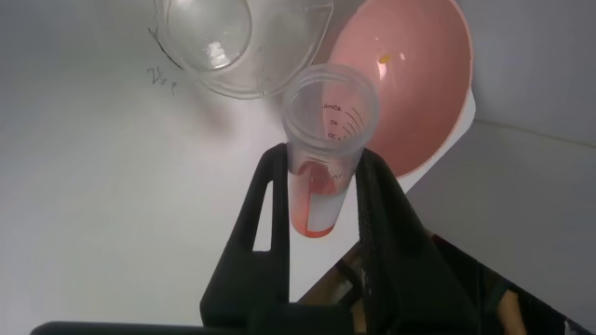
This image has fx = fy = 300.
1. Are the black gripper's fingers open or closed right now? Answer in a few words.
Closed around a clear tube
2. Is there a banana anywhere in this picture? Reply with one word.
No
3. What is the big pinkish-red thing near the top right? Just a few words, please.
A pinkish-red oval container
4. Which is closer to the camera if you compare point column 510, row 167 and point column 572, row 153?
point column 572, row 153
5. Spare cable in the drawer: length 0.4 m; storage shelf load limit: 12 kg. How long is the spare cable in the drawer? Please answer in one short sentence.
The spare cable is 0.4 m long.
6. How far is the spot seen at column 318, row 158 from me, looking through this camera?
about 10.3 cm
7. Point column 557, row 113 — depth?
about 31.2 cm
